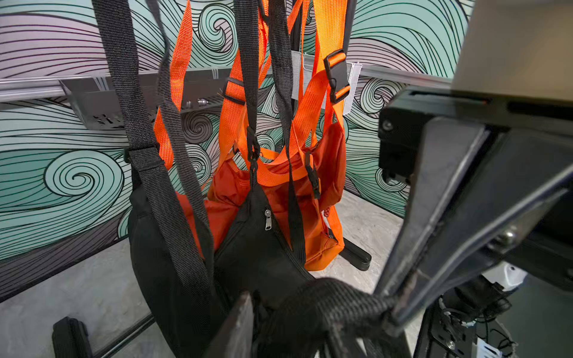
**Depth difference? the spot at pixel (211, 87) vs. the spot at pixel (251, 295). Tell me briefly.**
My estimate is 184 mm.

**Depth difference? the spot at pixel (103, 263) vs. the spot at pixel (320, 58). Tell me briefly.**
My estimate is 211 mm.

**Depth difference? the spot at pixel (210, 160) vs. the spot at pixel (125, 279). Tell me briefly.**
My estimate is 272 mm.

**how far between the spot at pixel (434, 177) and the spot at pixel (103, 263)
Tell me briefly.**
roughly 714 mm

**Let me know the depth of the spot at pixel (434, 177). Tell me briefly.**
It's about 79 mm away.

**Estimate the distance that separates the spot at pixel (125, 279) and the spot at pixel (210, 160). Tell me briefly.**
422 mm

